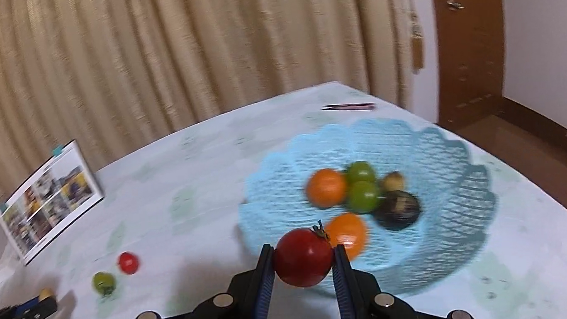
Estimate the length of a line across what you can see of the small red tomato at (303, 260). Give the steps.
Physical size ≈ 2.9 cm
Edges: (294, 229), (311, 286)
Size in pixels = √((311 − 294)² + (286 − 229)²) = 59 px
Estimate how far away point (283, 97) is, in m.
0.573
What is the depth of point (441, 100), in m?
1.427
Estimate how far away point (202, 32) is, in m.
0.684
